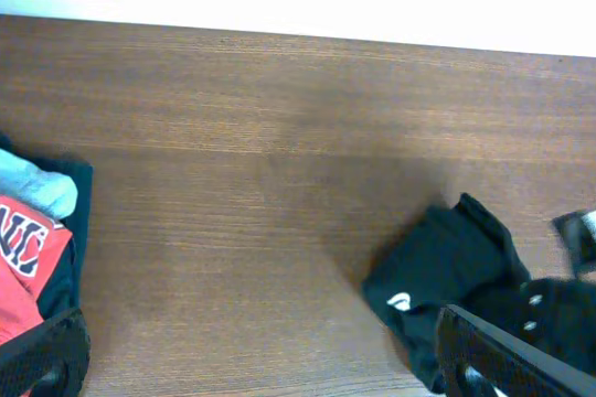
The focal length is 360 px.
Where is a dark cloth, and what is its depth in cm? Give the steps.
Position in the image: (454, 258)
Endpoints: (399, 338), (504, 227)
Span in the image = sqrt((504 - 399)**2 + (338 - 227)**2) = 153 px
Actual span ~ 14.7 cm
Distance = focal length * actual span / span in the image = 360 * 14.7 / 153 = 34.6 cm
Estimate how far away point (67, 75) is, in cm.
38.2
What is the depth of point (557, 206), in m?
0.422
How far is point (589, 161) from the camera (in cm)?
43.9
